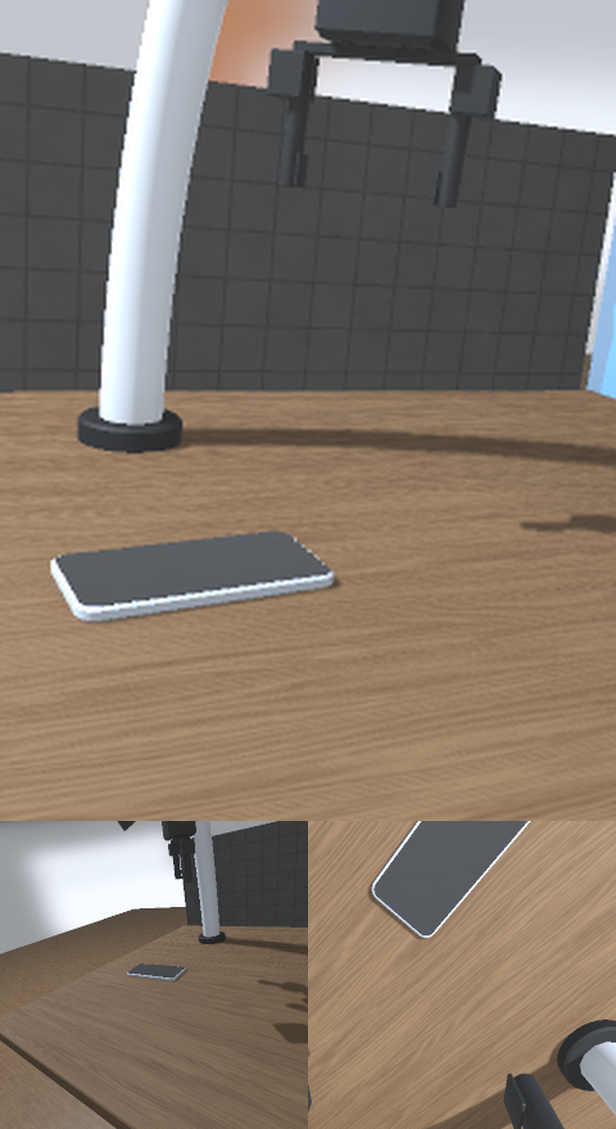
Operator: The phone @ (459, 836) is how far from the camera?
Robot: about 0.317 m
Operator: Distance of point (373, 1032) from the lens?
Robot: about 0.370 m
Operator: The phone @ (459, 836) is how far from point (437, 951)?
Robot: about 0.104 m
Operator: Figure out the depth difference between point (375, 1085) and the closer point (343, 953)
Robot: about 0.059 m
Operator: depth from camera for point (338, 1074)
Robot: about 0.380 m
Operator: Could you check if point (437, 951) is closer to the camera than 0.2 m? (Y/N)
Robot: N
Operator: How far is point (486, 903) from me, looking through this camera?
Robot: about 0.349 m
